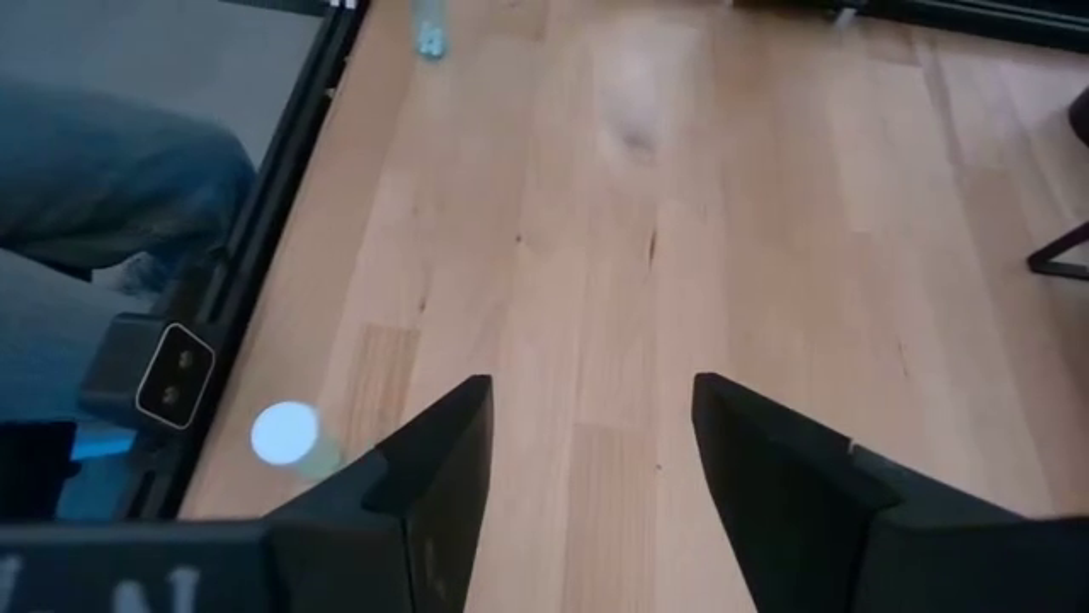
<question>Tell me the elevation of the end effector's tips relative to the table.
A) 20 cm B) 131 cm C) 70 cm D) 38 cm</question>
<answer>A</answer>
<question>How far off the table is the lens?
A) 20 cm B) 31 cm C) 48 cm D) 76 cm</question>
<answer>B</answer>
